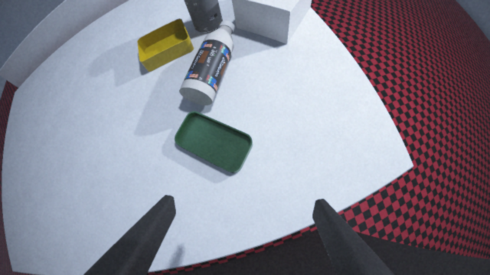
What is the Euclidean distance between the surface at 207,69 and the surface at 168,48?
Roughly 12.2 cm.
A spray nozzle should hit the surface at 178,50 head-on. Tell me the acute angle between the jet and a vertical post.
Roughly 90 deg.
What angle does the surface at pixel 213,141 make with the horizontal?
Roughly 0 deg.
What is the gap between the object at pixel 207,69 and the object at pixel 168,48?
Roughly 3.6 cm.
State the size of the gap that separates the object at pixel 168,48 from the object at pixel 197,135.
Roughly 14.4 cm.
